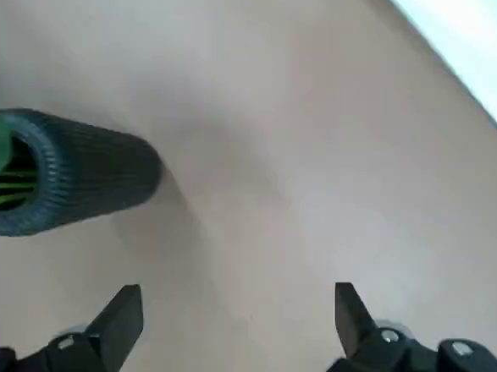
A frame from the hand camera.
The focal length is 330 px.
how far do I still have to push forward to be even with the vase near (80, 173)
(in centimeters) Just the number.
11.2
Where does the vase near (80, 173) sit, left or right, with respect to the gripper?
left
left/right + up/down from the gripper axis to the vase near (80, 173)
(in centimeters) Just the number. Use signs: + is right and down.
-13.6, -3.9
